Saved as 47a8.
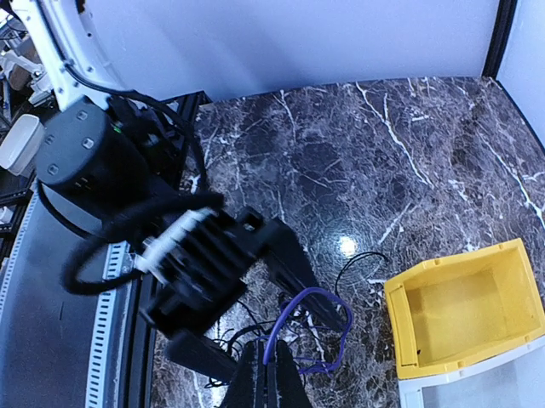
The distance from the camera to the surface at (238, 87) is 25.3 inches.
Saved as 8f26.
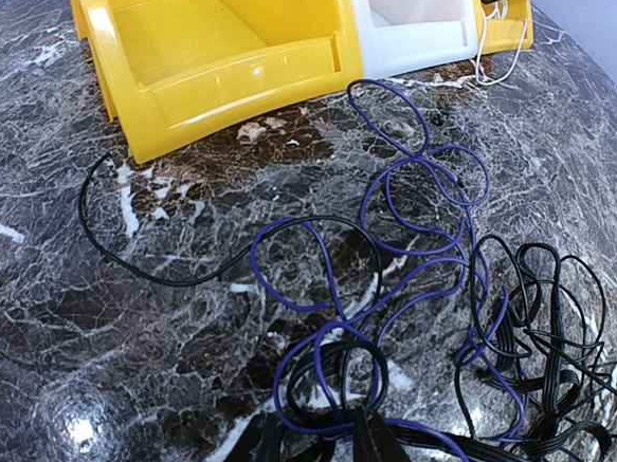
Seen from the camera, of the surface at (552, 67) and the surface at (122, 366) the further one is the surface at (552, 67).
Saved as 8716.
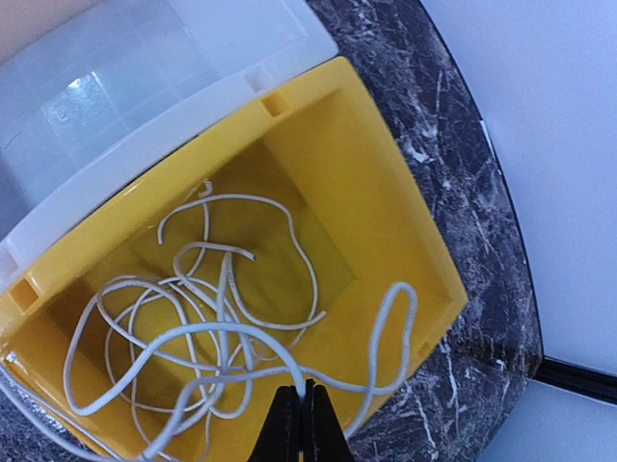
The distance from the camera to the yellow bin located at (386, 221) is 5.4 inches.
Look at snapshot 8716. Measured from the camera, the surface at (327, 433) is 2.6 inches away.
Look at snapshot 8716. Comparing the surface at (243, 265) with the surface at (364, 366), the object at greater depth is the surface at (243, 265).
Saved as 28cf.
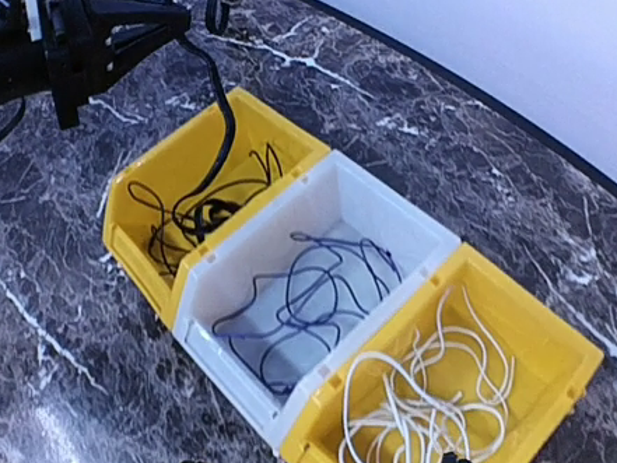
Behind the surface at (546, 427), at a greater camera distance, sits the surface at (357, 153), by 8.8 inches.
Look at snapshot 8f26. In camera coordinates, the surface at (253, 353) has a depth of 5.2 inches.
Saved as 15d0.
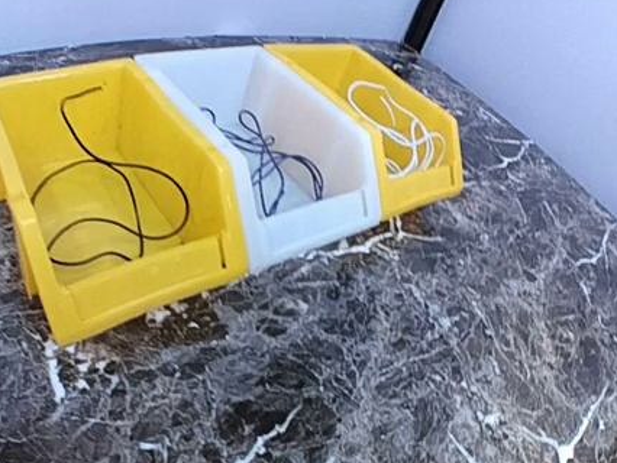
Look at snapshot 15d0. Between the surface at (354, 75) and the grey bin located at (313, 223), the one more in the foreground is the grey bin located at (313, 223).
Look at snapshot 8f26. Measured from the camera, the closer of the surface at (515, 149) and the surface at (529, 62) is the surface at (515, 149).
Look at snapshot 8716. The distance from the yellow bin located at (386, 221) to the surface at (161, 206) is 3.6 inches.
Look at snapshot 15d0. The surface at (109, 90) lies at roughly 13.1 inches from the camera.
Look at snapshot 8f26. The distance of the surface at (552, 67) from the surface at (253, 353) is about 17.4 inches.
